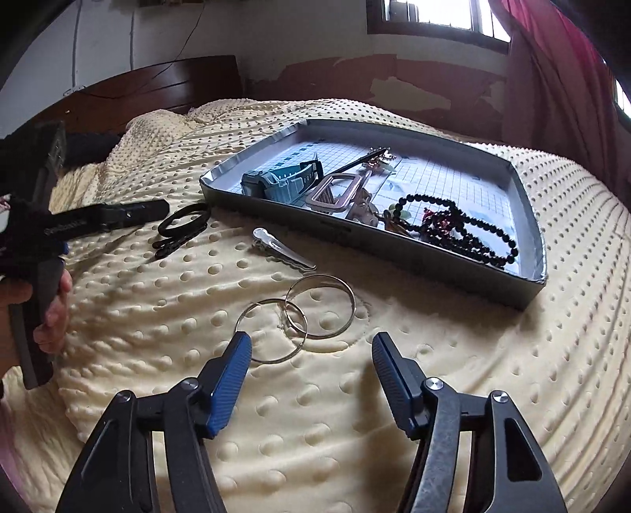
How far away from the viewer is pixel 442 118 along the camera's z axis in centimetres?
76.5

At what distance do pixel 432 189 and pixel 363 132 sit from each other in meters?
0.168

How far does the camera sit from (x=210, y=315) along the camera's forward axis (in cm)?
14.7

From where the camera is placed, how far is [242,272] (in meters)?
0.167

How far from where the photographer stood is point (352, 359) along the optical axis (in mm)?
123

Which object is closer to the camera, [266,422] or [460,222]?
[266,422]

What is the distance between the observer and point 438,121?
30.98 inches

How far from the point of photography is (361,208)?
0.185 m

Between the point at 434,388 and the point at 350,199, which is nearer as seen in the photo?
the point at 434,388

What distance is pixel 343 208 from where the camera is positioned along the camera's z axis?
0.582ft

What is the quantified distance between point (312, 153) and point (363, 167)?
87 mm

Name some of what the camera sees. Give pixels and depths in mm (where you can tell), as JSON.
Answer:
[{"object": "whole bed", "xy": [381, 421], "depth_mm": 94}, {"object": "silver hair clip", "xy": [282, 251], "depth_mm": 179}, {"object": "rose-gold rectangular buckle", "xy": [335, 193]}, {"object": "teal watch", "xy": [280, 180], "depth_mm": 199}, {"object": "dark wooden headboard", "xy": [158, 79]}]

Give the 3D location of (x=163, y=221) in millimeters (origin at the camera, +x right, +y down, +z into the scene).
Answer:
(-146, -52, 202)

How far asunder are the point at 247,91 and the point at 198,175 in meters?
1.398

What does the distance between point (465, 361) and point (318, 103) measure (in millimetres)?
665

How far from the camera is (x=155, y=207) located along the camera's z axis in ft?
0.519

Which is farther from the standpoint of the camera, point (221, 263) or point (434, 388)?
point (221, 263)

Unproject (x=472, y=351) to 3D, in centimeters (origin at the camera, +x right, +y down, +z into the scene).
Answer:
(9.1, 4.3, 11.1)
